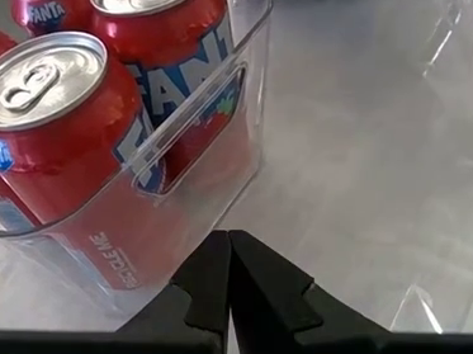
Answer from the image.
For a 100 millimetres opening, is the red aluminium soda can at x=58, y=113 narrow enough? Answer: yes
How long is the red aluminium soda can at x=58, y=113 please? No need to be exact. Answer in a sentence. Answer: Measured along its longest side, the red aluminium soda can at x=58, y=113 is about 119 millimetres.
